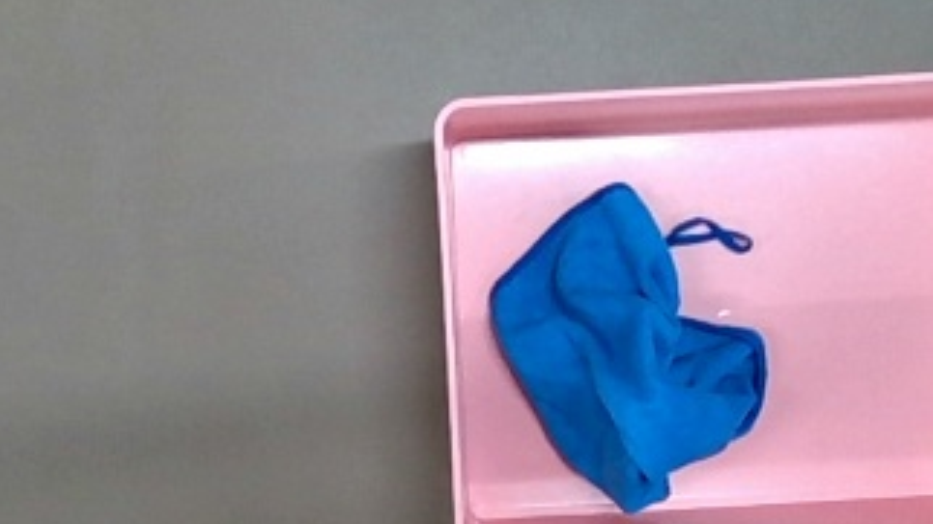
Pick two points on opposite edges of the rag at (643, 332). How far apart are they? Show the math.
Physical size ≈ 15.2 cm
Opposite edges: (555, 224), (733, 442)
Size in pixels = sqrt((733 - 555)^2 + (442 - 224)^2) = 281 px
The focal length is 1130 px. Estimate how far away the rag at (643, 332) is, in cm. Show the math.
Distance = focal length * physical size / size in pixels = 1130 * 15.2 / 281 = 61.1 cm
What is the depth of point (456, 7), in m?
0.603
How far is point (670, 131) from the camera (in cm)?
61.1
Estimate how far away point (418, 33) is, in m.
0.606
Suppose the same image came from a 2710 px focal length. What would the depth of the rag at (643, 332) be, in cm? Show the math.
Distance = focal length * physical size / size in pixels = 2710 * 15.2 / 281 = 146.6 cm
